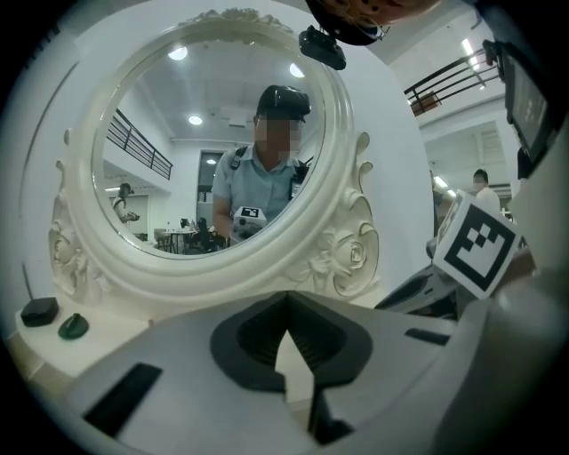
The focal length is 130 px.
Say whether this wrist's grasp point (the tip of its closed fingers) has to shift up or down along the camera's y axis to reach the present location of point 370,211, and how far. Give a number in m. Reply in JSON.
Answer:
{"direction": "up", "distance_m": 0.079}

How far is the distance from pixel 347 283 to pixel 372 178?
8.03 inches

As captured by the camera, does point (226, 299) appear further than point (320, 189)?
No

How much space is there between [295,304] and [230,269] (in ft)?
0.294

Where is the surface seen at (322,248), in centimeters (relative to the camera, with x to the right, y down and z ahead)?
(5.0, 3.0, 18.2)

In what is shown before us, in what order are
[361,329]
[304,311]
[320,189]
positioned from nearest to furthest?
[361,329] → [304,311] → [320,189]

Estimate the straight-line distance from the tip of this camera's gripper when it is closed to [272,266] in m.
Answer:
0.054

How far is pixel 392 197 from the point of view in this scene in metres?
0.253

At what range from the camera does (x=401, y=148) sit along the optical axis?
26.6 centimetres

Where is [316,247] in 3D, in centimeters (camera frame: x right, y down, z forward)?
(4.1, 2.8, 17.9)

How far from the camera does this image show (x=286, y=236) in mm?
164

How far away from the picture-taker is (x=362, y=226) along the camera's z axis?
0.202 m

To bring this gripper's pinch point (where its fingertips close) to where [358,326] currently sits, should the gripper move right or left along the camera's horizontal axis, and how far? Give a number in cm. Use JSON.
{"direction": "right", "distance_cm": 2.7}

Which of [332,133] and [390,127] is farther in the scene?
[390,127]

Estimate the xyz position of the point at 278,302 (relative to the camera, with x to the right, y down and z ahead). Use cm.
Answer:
(-0.5, 5.4, 8.7)

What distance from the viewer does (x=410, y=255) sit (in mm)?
291

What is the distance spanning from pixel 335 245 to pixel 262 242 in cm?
10.4

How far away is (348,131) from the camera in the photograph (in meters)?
0.198

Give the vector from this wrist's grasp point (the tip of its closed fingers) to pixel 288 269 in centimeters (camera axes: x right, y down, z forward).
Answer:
(-0.5, 0.2, 5.7)

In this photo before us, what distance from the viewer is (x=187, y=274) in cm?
12.9

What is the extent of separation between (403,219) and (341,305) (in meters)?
0.330

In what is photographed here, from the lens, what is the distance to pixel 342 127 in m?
0.197

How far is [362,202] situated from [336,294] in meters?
0.153

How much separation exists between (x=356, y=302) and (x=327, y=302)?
0.584ft

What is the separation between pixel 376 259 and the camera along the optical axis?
22.1 cm

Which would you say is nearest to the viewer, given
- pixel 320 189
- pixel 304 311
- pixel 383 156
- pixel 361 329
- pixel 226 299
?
pixel 361 329

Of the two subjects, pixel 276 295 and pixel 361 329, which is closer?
pixel 361 329
